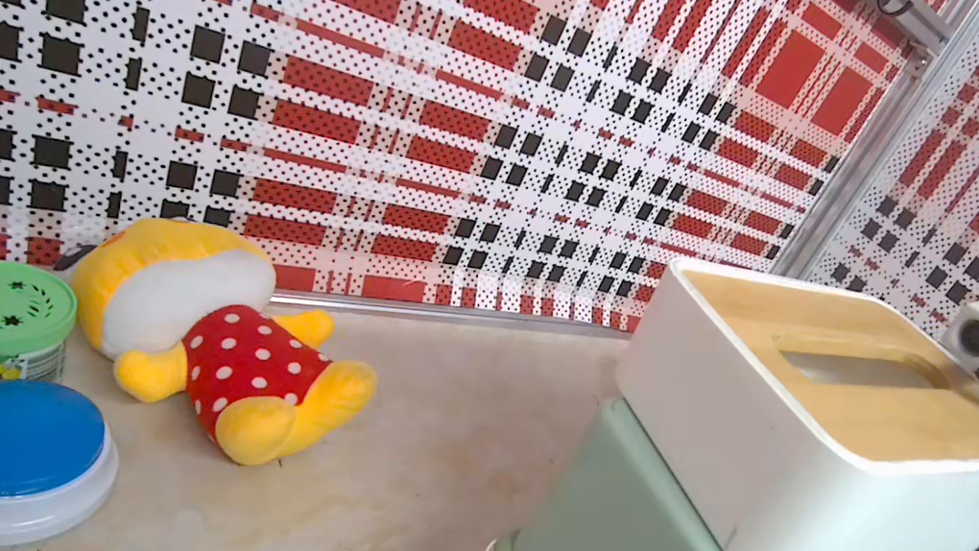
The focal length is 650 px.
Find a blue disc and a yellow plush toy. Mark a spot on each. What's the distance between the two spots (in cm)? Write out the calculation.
Blue disc: pixel (12, 438), depth ≈ 32.5 cm
Yellow plush toy: pixel (173, 290), depth ≈ 40.4 cm
Gap across the image ≈ 8.1 cm
Depth gap = 40.4 − 32.5 = 7.9 cm
Total distance = √(gap across the image² + depth gap²) = √(8.1² + 7.9²) = 11.3 cm
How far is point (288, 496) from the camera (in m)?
0.41
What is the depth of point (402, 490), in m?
0.46
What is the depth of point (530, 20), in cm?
56.8
